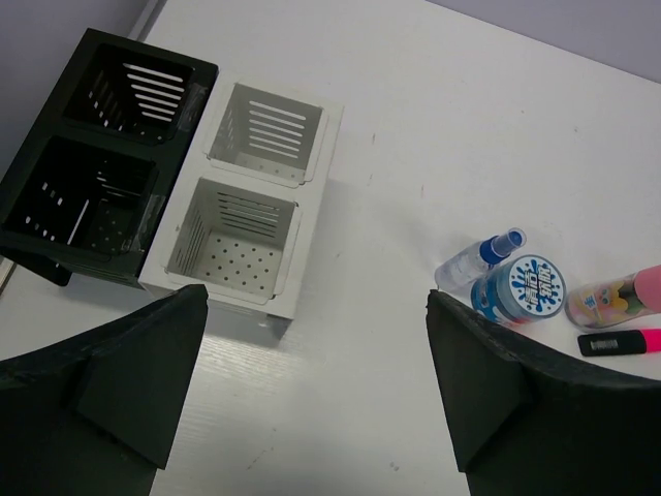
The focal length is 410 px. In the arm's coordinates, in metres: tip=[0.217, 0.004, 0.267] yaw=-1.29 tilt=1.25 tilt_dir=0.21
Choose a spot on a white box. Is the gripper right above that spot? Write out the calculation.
White box: pixel (308, 227)
Where the gripper would land: (271, 364)
Error right in the picture ≈ 0.014 m
Error up in the picture ≈ 0.085 m
Picture right, in the arm's axes = (cos(yaw), sin(yaw)) = (cos(-1.29), sin(-1.29)) = (0.277, -0.961)
Picture up, in the arm's axes = (-sin(yaw), cos(yaw)) = (0.961, 0.277)
Move = error right · picture right + error up · picture up = 0.014 · (0.277, -0.961) + 0.085 · (0.961, 0.277) = (0.086, 0.010) m
Target = tip + move = (0.217, 0.004) + (0.086, 0.010) = (0.303, 0.014) m
Distance to move = √(0.086² + 0.010²) = 0.087 m
Lined up (within 0.02 m)? 0.087 ≥ 0.02, so no
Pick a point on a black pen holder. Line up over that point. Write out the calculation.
Black pen holder: pixel (103, 135)
Where the gripper would land: (271, 364)
Error right in the picture ≈ -0.139 m
Error up in the picture ≈ 0.146 m
Picture right, in the arm's axes = (cos(yaw), sin(yaw)) = (cos(-1.29), sin(-1.29)) = (0.277, -0.961)
Picture up, in the arm's axes = (-sin(yaw), cos(yaw)) = (0.961, 0.277)
Move = error right · picture right + error up · picture up = -0.139 · (0.277, -0.961) + 0.146 · (0.961, 0.277) = (0.102, 0.174) m
Target = tip + move = (0.217, 0.004) + (0.102, 0.174) = (0.319, 0.178) m
Distance to move = √(0.102² + 0.174²) = 0.202 m
Lined up before the move (within 0.02 m)? 0.202 ≥ 0.02, so no
